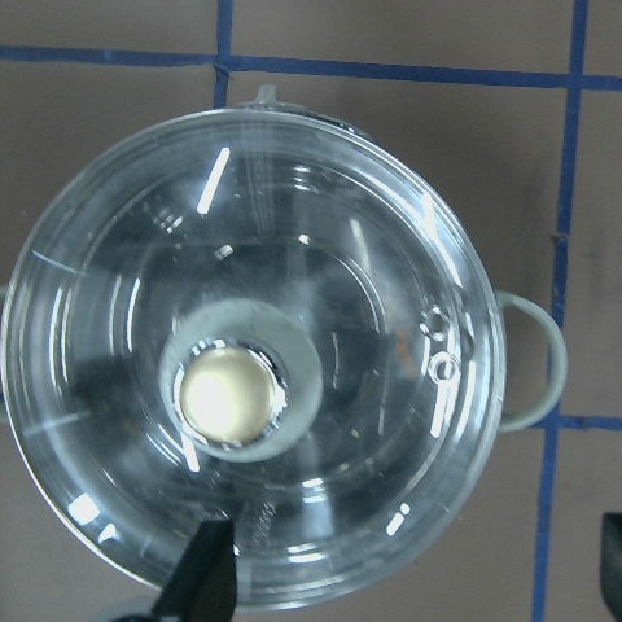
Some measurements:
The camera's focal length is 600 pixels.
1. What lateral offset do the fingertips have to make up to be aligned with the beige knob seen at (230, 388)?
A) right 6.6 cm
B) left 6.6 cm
B)
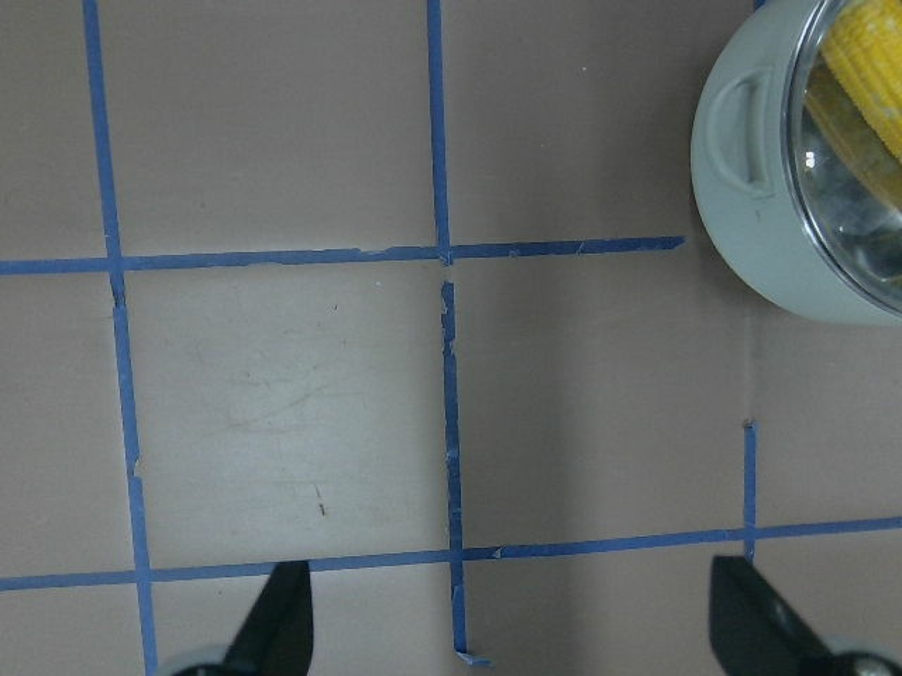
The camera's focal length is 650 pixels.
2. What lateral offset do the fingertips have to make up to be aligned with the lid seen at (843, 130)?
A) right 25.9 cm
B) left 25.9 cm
A)
